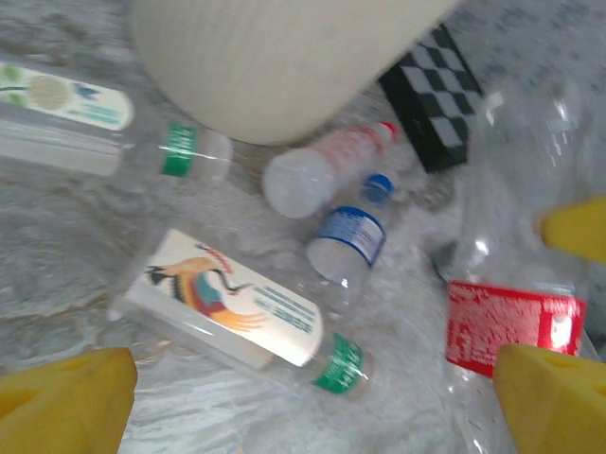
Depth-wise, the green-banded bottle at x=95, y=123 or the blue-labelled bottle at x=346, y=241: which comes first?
Closer: the green-banded bottle

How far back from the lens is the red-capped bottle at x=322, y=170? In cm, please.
30.6 centimetres, roughly.

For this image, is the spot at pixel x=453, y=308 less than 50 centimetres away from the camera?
yes

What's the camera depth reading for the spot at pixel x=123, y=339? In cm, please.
Somewhere near 24.2 centimetres.

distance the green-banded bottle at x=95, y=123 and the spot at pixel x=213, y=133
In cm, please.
It comes to 8.3 centimetres.

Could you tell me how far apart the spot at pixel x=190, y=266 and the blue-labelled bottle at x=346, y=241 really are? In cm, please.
My estimate is 14.3 centimetres.

